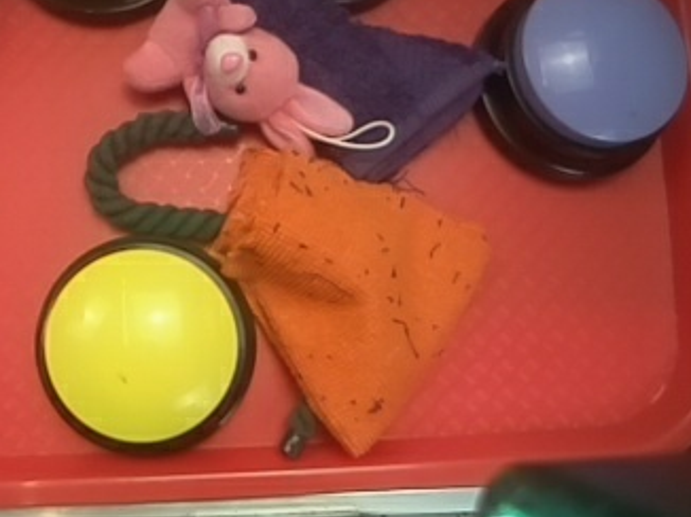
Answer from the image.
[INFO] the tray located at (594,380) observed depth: 31.5 cm.
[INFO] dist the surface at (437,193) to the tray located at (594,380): 10.5 cm.
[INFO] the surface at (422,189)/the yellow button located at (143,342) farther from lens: The surface at (422,189).
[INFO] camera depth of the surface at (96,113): 28.6 cm.
